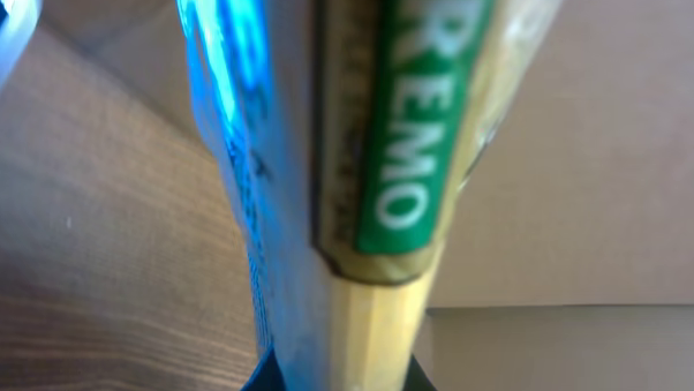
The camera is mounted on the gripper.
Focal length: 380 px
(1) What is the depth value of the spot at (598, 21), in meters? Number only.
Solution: 0.187
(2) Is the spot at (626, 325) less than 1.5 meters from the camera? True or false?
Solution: true
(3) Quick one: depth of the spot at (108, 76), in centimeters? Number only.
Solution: 22.0
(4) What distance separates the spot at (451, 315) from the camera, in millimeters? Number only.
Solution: 711
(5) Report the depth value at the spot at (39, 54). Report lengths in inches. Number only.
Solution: 7.4
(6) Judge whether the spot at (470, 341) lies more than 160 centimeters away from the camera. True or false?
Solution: false
